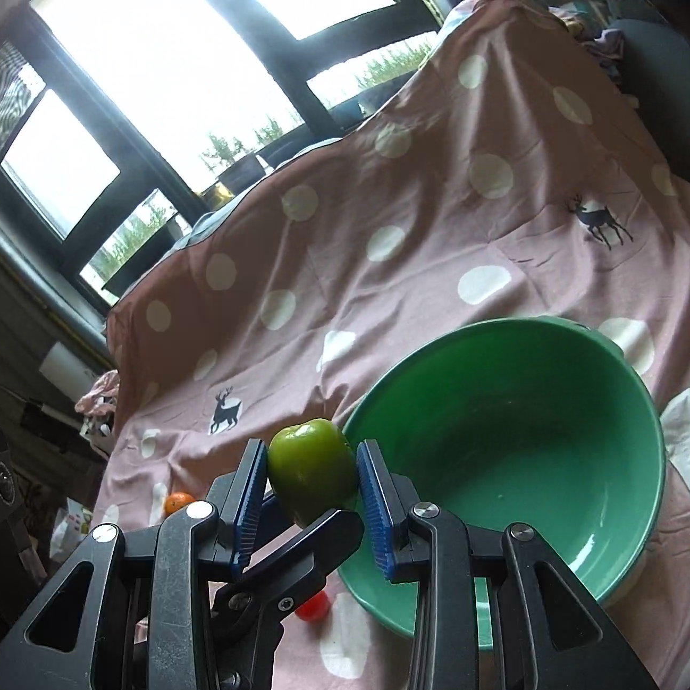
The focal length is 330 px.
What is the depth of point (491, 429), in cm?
22.6
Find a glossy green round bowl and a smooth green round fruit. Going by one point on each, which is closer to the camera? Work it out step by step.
Glossy green round bowl: pixel (528, 425), depth ≈ 20.7 cm
Smooth green round fruit: pixel (311, 470), depth ≈ 10.5 cm
Comparison: 10.5 < 20.7
Closer: smooth green round fruit
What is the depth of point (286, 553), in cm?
8.4
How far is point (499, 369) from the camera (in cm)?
21.7
